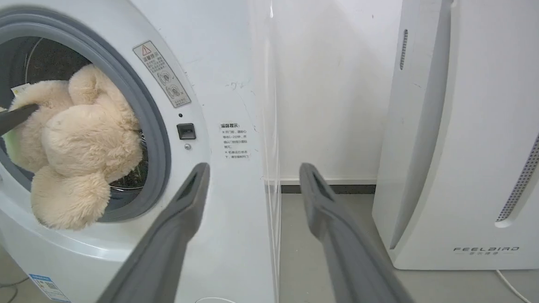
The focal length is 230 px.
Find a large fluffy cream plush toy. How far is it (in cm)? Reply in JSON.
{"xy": [79, 144], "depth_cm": 26.7}
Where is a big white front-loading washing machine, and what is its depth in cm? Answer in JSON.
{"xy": [219, 75], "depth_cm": 24.2}
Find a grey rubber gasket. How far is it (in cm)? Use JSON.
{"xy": [158, 140], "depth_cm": 31.1}
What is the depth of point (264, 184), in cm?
30.2
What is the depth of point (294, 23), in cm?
65.3
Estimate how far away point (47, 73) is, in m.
0.393
